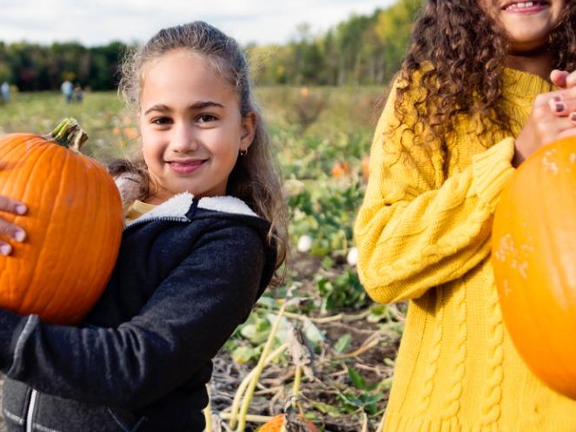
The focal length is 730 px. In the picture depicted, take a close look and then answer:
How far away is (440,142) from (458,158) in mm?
64

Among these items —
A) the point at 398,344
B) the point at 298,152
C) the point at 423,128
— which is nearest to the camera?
the point at 423,128

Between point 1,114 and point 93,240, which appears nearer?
point 93,240

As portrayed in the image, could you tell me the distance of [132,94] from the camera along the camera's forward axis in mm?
1838

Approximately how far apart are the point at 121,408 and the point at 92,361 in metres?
0.20

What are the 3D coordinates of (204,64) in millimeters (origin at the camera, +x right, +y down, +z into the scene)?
(-184, -332, 1602)

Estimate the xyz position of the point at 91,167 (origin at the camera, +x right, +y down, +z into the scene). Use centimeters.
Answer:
(-40, -10, 149)

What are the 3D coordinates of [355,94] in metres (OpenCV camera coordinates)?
(1.88, -3.39, 20.53)

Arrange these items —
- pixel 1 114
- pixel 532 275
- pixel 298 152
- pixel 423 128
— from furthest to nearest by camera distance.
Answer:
pixel 1 114, pixel 298 152, pixel 423 128, pixel 532 275

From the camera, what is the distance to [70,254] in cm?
136

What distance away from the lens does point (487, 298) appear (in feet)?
5.03

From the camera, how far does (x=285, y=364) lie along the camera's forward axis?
3.24 metres

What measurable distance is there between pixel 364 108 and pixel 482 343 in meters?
12.1

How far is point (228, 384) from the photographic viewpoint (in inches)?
129

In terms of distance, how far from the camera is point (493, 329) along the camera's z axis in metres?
1.52

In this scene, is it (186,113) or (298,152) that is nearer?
(186,113)

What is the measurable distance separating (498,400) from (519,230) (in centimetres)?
38

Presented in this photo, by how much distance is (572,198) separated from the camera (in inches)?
52.3

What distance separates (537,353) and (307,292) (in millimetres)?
3106

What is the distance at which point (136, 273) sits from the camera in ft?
4.82

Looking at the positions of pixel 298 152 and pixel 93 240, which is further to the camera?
pixel 298 152

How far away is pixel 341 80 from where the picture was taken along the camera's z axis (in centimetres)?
4994

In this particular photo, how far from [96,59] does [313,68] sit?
3039 cm
